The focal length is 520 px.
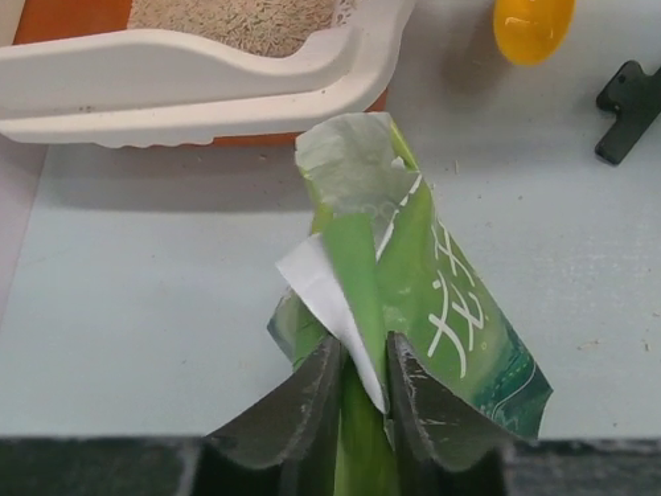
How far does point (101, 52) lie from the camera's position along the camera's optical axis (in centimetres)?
37.5

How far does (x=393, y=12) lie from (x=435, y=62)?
116 mm

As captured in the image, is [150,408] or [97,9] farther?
[97,9]

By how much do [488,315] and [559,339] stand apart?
5.84 inches

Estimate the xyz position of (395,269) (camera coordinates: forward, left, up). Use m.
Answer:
(0.195, -0.025, -0.008)

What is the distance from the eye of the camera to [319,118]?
0.357m

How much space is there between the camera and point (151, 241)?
1.715 feet

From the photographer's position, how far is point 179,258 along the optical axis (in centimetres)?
50.5

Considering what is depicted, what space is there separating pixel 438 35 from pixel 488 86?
0.243 feet

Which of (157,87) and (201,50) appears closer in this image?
(201,50)

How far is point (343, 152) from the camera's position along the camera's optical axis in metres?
0.243

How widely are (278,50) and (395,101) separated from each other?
0.435 feet

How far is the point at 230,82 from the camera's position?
1.219 feet

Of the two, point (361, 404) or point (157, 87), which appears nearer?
point (361, 404)

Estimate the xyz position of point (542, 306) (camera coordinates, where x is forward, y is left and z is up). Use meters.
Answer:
(0.371, -0.158, -0.043)

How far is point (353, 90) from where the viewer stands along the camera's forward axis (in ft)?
1.148

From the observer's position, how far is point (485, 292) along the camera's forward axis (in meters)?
0.263

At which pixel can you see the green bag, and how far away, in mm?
[460,326], 219 mm
